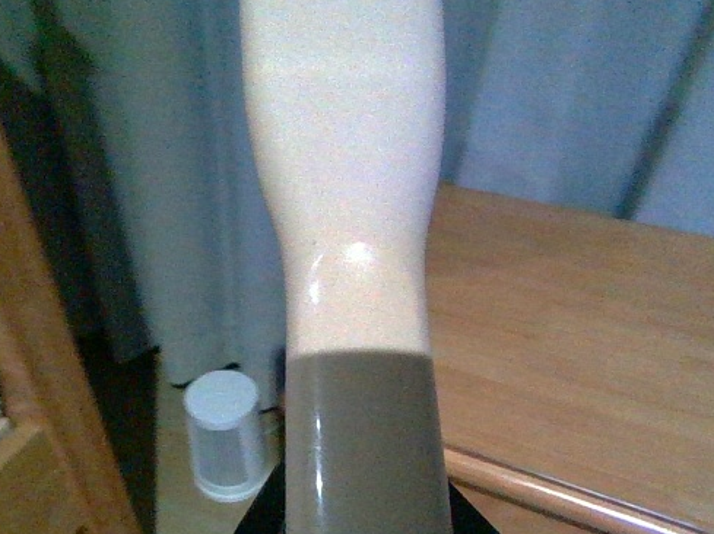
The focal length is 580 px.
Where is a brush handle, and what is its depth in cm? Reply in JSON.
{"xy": [349, 289], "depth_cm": 8.7}
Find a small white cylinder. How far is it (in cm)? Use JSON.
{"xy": [228, 432], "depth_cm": 62.9}
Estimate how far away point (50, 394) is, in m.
0.440
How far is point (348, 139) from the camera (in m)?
0.094
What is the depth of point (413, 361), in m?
0.084
